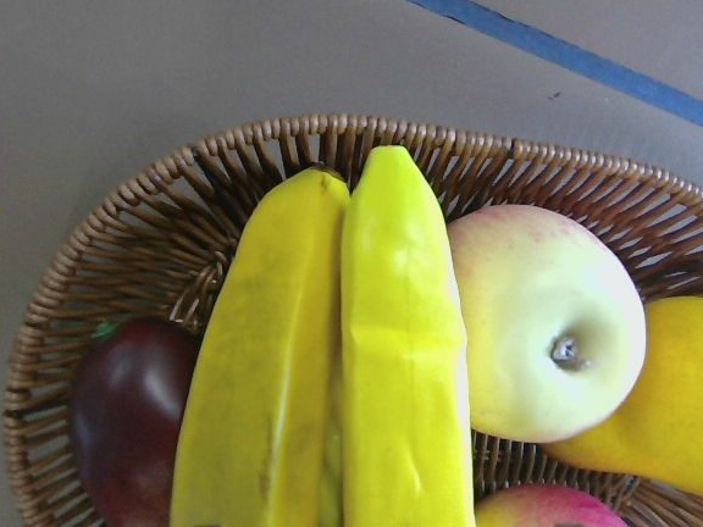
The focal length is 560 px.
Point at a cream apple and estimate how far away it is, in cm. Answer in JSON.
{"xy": [552, 306], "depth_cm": 17.0}
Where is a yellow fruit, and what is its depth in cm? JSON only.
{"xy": [663, 436], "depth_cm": 19.0}
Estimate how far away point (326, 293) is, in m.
0.162
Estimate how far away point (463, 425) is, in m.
0.147
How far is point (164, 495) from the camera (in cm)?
18.3
